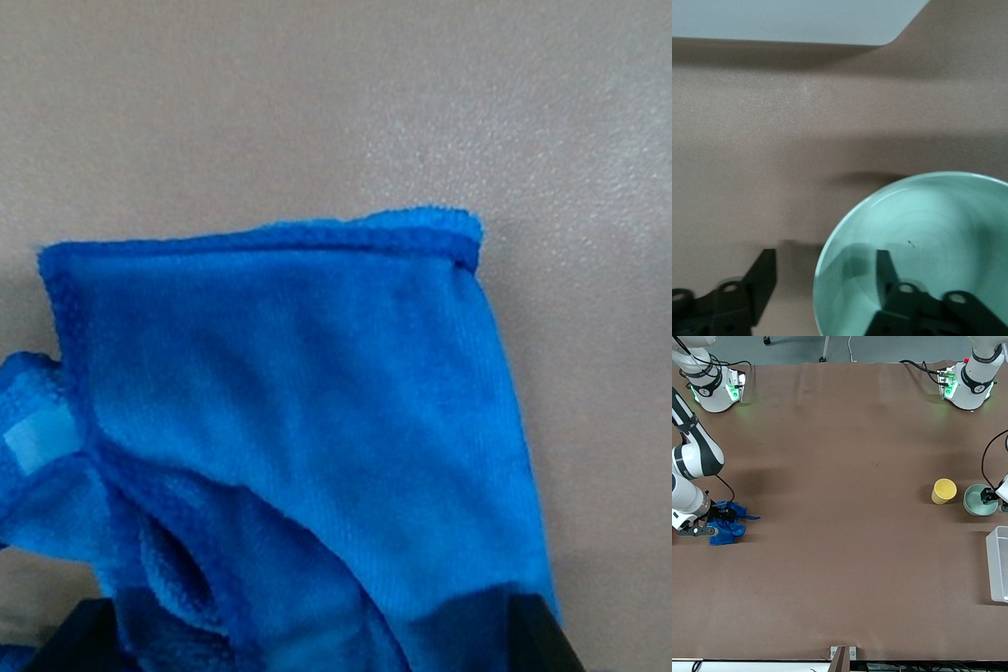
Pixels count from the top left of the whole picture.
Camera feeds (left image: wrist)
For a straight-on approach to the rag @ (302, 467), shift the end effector 0.00 m to the left and 0.04 m up.
